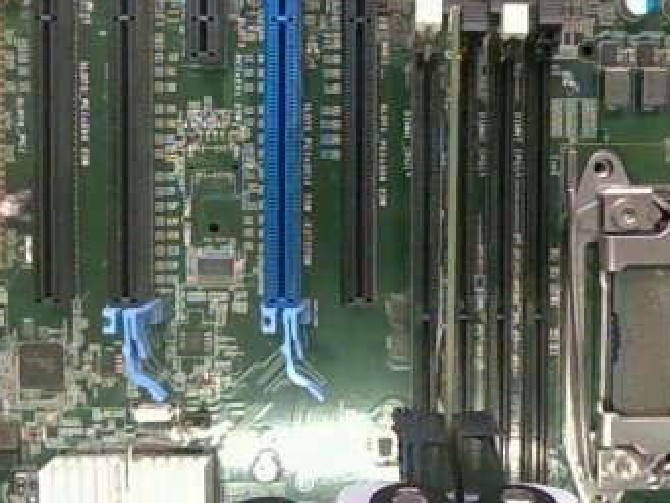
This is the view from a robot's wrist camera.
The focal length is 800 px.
(1) What's the depth of the point at <229, 463> in this frame? Give it in m.
Solution: 0.232 meters
(2) Does the gap between the lens and the motherboard near <212, 200> exceed 0.5 meters?
Solution: nope
(3) Need depth of the point at <392, 381> from the camera. Give it in m.
Solution: 0.226 meters
(4) Tell me the distance from the viewpoint to the ram near <453, 200>. Give it in m.
Solution: 0.211 meters
(5) Estimate the distance that separates the ram near <453, 200> and the motherboard near <212, 200>. Give it in m.
Solution: 0.066 meters
